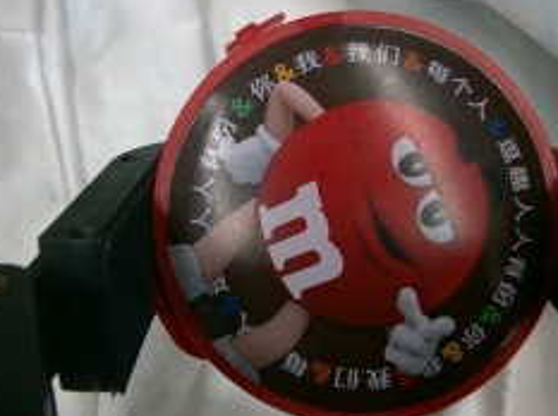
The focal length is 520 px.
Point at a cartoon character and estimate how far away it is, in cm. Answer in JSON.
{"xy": [367, 233], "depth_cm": 7.8}
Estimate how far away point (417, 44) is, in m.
0.078
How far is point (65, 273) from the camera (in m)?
0.064
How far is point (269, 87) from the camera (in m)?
0.077
